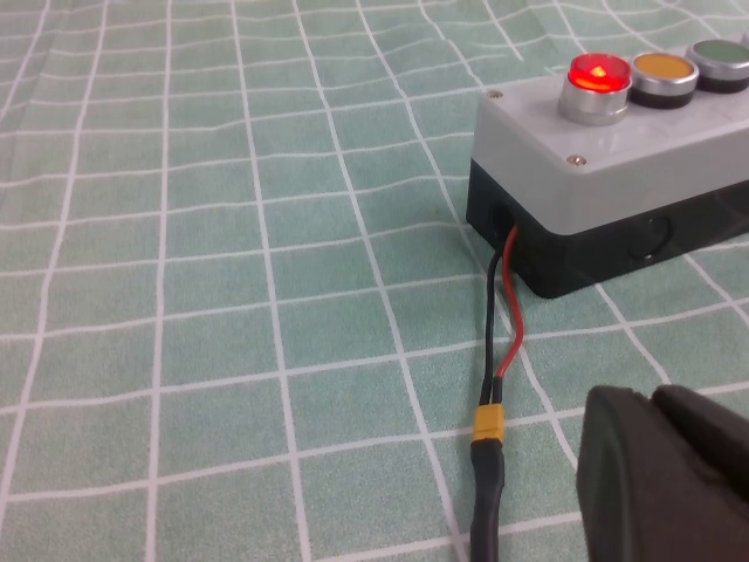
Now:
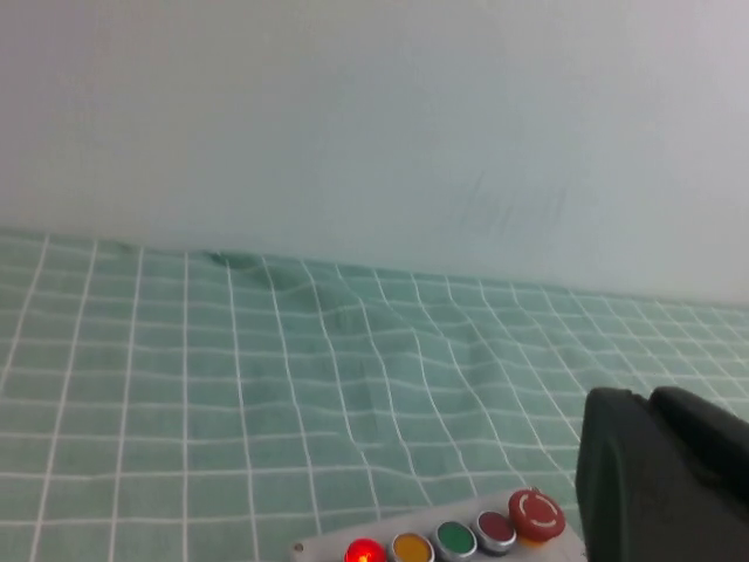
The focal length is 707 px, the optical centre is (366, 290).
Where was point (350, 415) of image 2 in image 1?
[518, 45]
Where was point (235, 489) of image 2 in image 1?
[393, 119]
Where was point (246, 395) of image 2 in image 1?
[381, 43]
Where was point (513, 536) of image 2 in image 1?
out of view
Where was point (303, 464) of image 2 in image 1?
[472, 85]
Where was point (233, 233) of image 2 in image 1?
out of view
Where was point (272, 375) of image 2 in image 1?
[408, 23]
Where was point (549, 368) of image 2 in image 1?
out of view
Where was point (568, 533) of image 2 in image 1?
out of view
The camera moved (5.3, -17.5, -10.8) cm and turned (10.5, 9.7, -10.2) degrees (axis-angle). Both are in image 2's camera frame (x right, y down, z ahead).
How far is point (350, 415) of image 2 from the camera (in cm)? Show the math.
In image 1: (518, 45)
Lens distortion: small
Without the rotation = (518, 45) rotated by (-10.5, -9.7, 10.2) degrees = (420, 205)
Parallax in y = 205 - 415 = -210 px
Pixels from centre = 205 - 290 = -85 px
Depth = (focal length * move down - pixels from centre * move ahead) / parallax = (707 * (-17.5) - (-85) * (-10.8)) / (-210) = (-12372.5 - 918) / (-210) = -13290.5 / (-210) = 63.3 cm
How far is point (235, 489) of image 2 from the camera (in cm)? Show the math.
In image 1: (393, 119)
Lens distortion: small
Without the rotation = (393, 119) rotated by (-10.5, -9.7, 10.2) degrees = (292, 248)
Parallax in y = 248 - 489 = -241 px
Pixels from centre = 248 - 290 = -42 px
Depth = (focal length * move down - pixels from centre * move ahead) / parallax = (707 * (-17.5) - (-42) * (-10.8)) / (-241) = (-12372.5 - 453.6) / (-241) = -12826.1 / (-241) = 53.2 cm
